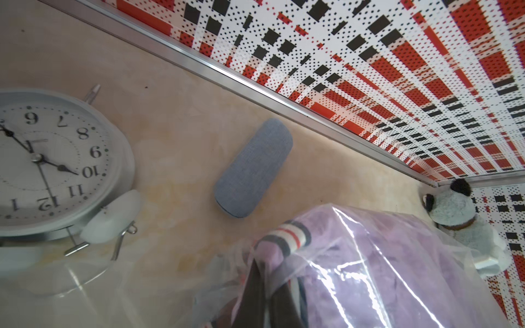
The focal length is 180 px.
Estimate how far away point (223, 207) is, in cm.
22.5
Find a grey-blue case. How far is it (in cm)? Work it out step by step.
Pixel: (253, 167)
Edges: (224, 211), (285, 126)
Span in pixels = sqrt((285 - 224)^2 + (211 - 126)^2) = 105 px
Physical span ≈ 15.6 cm
Distance = focal length * physical span / span in pixels = 180 * 15.6 / 105 = 26.7 cm
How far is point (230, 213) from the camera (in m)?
0.250
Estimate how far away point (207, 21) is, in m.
0.261
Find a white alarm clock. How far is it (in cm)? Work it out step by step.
Pixel: (54, 162)
Edges: (67, 96), (67, 236)
Span in pixels = 236 - 96 = 140 px
Physical span ≈ 10.9 cm
Distance = focal length * physical span / span in pixels = 180 * 10.9 / 140 = 14.0 cm
